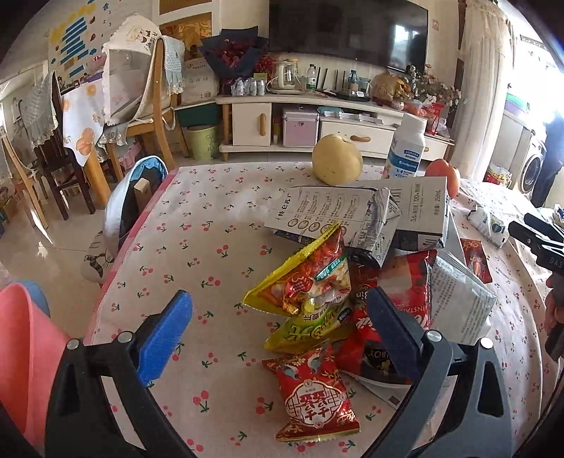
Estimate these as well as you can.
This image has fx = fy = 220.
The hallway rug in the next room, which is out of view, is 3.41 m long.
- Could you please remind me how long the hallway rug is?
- It is 3.41 m long.
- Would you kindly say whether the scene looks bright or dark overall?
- It looks bright.
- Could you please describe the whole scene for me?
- A table with a small red pattern on its cloth holds a pile of colorful and silvery packets, along with a bottle and a round yellowish item. Dark gripper fingers with blue pads reach in from the bottom of the view. Behind the table are wooden chairs, a white cabinet with various items on it, and a dark screen on the wall.
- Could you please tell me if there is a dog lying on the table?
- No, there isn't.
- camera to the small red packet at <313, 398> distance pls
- 0.104m
